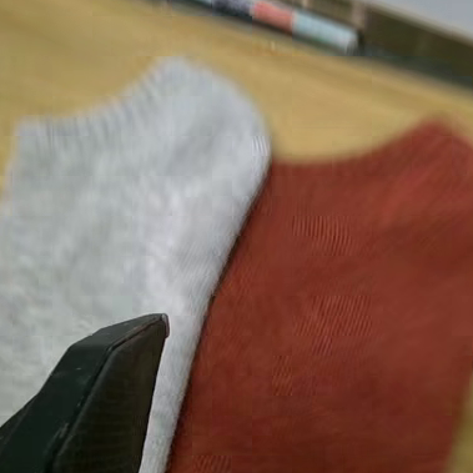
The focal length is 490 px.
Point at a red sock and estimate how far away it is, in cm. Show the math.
Location: (342, 352)
Edge pixels: (206, 324), (460, 410)
Size in pixels = √((460 - 206)² + (410 - 324)²) = 268 px
Real size ≈ 8.4 cm
Depth = focal length · real size / size in pixels = 490 · 8.4 / 268 = 15.4 cm
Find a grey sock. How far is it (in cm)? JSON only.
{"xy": [105, 262], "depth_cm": 16.1}
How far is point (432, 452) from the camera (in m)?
0.144
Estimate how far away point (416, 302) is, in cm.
16.3
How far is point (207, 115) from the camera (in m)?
0.180
